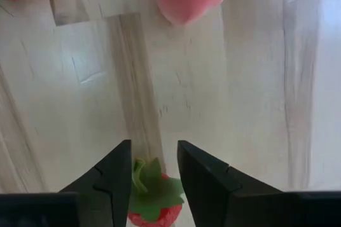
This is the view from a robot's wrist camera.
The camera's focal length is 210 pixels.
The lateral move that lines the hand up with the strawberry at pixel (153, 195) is 0.3 cm to the left.
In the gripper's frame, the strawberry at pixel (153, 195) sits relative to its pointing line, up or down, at 3.2 cm down.
